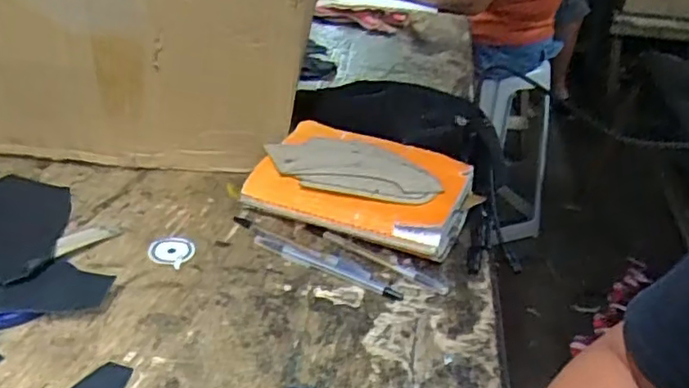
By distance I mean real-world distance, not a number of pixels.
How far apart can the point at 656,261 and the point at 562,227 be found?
355 mm

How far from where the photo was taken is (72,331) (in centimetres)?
44.8

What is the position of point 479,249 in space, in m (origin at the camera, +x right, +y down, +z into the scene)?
(0.122, 0.050, 0.552)

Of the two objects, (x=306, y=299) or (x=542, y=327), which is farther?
(x=542, y=327)

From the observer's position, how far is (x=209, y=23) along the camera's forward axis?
22.60 inches

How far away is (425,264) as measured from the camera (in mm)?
552

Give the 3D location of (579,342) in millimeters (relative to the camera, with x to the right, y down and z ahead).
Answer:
(570, 360, 1475)

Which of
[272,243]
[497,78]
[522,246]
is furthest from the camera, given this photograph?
[522,246]

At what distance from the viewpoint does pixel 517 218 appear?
6.229 ft

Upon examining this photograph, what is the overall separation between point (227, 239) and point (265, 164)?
0.303 feet

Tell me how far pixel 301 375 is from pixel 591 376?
0.189 metres

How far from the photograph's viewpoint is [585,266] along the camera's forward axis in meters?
1.933

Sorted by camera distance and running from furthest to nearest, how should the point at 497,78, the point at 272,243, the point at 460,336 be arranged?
the point at 497,78
the point at 272,243
the point at 460,336

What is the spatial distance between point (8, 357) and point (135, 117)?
0.927 ft

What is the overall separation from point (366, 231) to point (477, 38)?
111.7 cm

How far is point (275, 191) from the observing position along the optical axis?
583mm

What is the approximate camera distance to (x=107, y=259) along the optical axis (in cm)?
52.4

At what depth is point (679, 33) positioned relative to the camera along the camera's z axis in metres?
2.505

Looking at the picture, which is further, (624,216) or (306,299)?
(624,216)

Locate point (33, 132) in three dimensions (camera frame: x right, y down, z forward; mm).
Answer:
(-327, -65, 640)

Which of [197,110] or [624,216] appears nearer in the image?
[197,110]

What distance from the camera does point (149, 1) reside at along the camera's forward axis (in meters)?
0.558

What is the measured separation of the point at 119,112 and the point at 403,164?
295 mm
